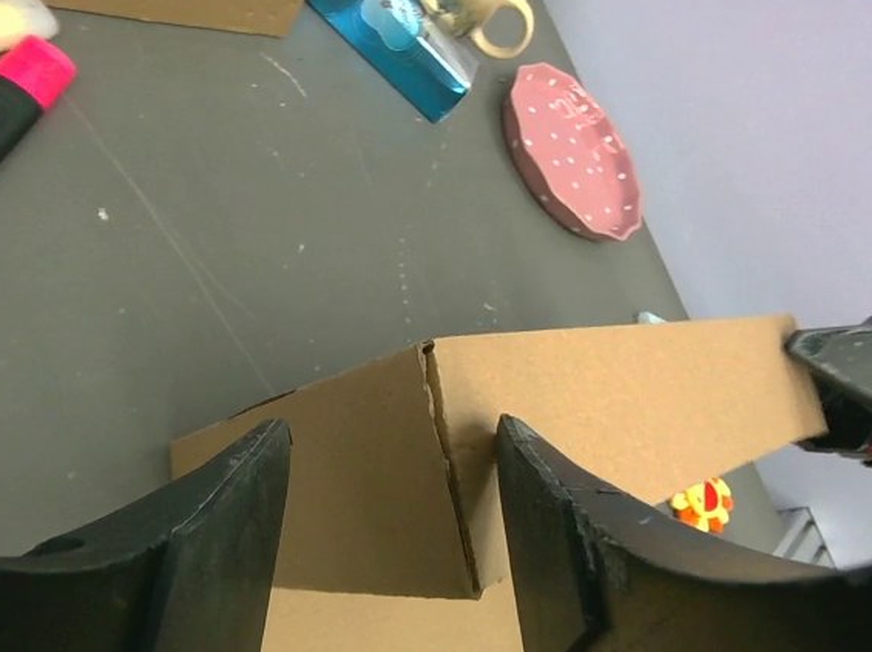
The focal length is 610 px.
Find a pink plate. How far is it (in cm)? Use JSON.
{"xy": [571, 157], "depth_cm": 60.3}
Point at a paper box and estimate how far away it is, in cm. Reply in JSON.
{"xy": [383, 632], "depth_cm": 31.4}
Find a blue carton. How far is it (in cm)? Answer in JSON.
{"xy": [383, 22], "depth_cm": 44.9}
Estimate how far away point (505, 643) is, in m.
0.360
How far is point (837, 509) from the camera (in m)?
0.653
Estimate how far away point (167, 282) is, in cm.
30.8
